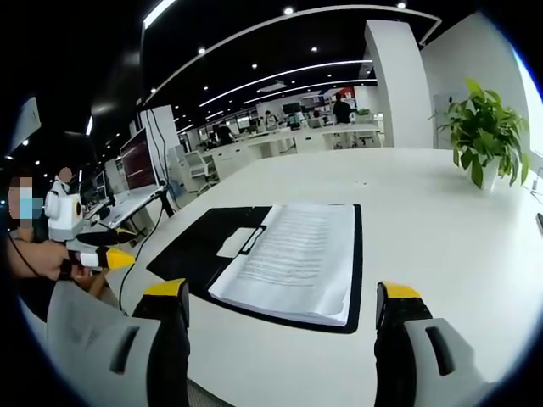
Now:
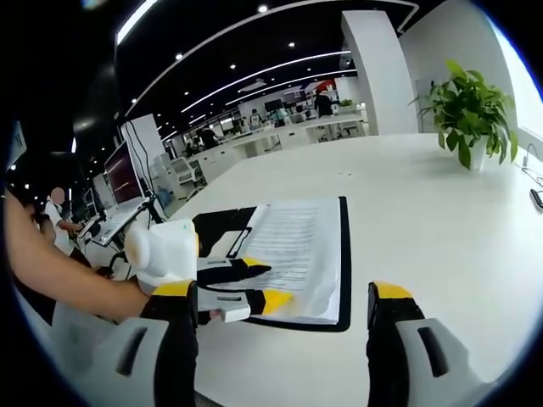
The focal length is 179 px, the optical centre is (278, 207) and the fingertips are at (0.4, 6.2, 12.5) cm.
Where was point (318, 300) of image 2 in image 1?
[328, 301]
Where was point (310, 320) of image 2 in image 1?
[320, 320]
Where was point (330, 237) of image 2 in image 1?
[343, 241]
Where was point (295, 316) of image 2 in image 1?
[305, 314]
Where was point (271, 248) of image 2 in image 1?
[284, 246]
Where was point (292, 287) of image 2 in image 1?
[303, 285]
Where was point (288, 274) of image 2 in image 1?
[299, 272]
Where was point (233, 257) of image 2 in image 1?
[246, 253]
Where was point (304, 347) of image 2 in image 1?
[311, 345]
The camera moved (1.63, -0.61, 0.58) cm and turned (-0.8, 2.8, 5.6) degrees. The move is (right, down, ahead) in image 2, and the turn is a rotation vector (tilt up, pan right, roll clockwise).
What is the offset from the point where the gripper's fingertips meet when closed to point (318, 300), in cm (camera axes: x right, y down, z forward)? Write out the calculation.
In image 1: (328, 301)
Lens distortion: too large to triangulate
Depth ≈ 19.4 cm
Right of the camera ≈ 4.9 cm
Down from the camera ≈ 11.4 cm
Offset = (right, down, depth) - fingertips = (4.9, 11.4, 19.4) - (0.4, 6.2, 12.5) = (4.5, 5.2, 6.9) cm
Between the fingers? no
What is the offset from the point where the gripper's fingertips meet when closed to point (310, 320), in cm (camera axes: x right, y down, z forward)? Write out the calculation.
In image 1: (320, 320)
Lens distortion: too large to triangulate
Depth ≈ 18.1 cm
Right of the camera ≈ 3.9 cm
Down from the camera ≈ 13.6 cm
Offset = (right, down, depth) - fingertips = (3.9, 13.6, 18.1) - (0.4, 6.2, 12.5) = (3.5, 7.4, 5.6) cm
Between the fingers? no
